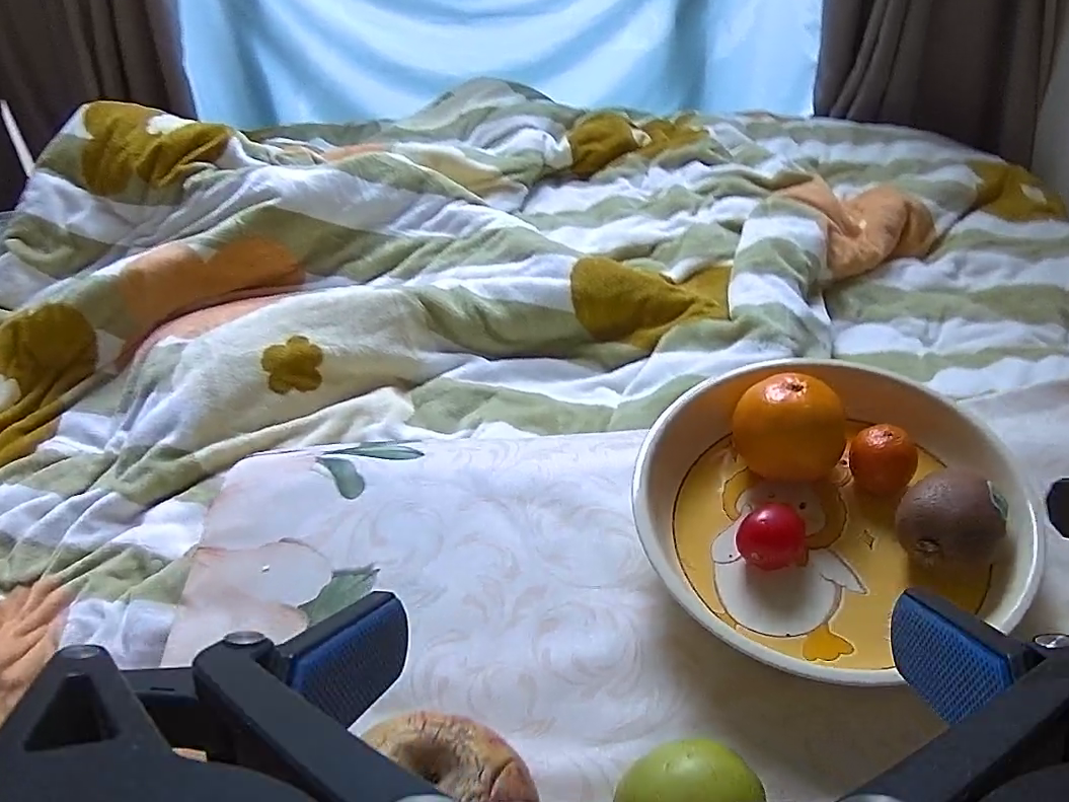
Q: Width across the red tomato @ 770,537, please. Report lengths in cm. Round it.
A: 3 cm.
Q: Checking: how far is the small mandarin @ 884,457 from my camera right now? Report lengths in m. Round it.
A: 0.36 m.
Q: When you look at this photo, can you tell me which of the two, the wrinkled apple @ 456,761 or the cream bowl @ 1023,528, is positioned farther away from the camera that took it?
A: The cream bowl.
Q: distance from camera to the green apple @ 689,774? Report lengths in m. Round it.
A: 0.23 m.
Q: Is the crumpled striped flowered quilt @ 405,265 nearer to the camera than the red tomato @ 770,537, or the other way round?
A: The red tomato.
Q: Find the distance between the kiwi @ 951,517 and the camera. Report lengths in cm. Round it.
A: 31 cm.
